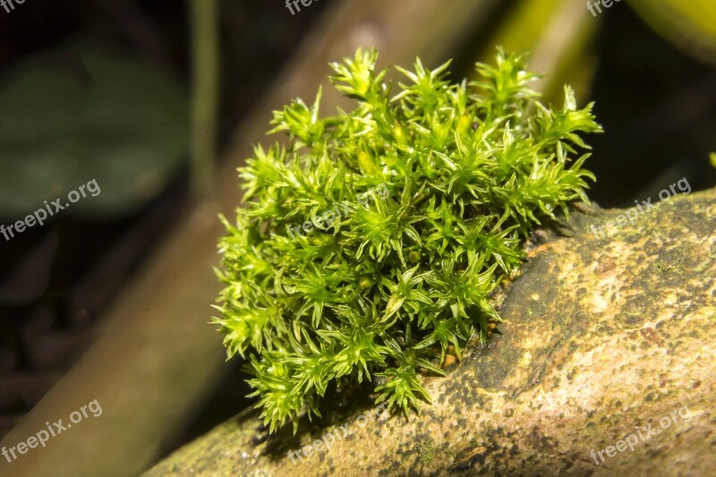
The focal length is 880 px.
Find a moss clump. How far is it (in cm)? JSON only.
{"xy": [388, 226], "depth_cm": 5.0}
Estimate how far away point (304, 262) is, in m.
0.052
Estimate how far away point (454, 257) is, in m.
0.051
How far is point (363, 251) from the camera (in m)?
0.051
